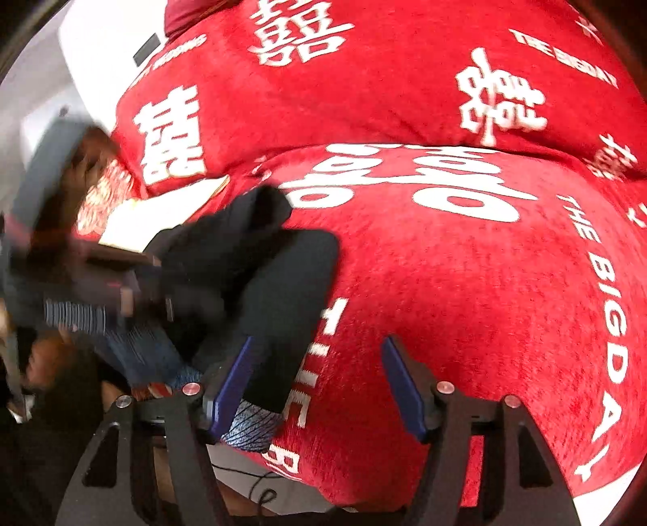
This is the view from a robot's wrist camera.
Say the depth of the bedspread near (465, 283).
17.0 centimetres from the camera.

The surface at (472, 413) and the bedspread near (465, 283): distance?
Looks like 12.9 centimetres.

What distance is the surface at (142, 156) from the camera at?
I'd estimate 69.8 centimetres.

